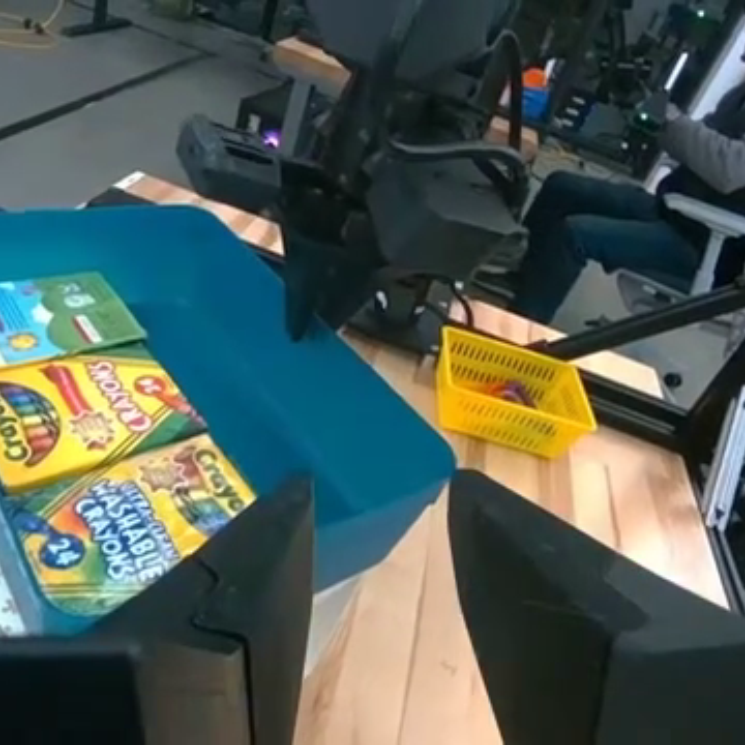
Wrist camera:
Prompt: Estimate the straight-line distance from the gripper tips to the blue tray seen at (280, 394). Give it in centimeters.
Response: 27.8

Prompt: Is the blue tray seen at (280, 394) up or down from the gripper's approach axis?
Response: down

